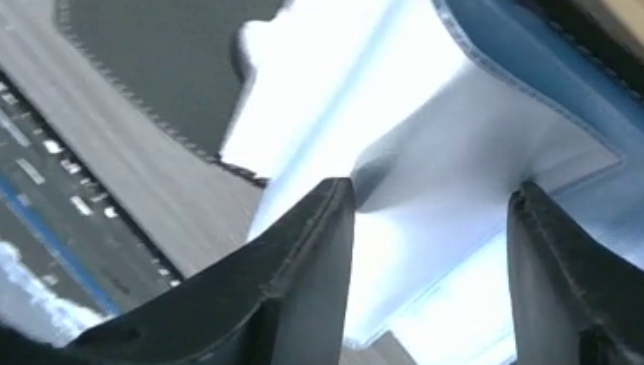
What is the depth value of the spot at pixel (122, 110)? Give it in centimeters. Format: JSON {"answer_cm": 24.0}
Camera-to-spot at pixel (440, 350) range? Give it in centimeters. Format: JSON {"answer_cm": 19.1}
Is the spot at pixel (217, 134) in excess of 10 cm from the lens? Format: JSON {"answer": true}
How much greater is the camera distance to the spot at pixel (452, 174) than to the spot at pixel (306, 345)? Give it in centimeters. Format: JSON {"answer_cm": 4.5}
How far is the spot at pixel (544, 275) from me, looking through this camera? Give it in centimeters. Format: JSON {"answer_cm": 9.5}
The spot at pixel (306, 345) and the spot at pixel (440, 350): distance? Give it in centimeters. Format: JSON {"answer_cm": 10.0}
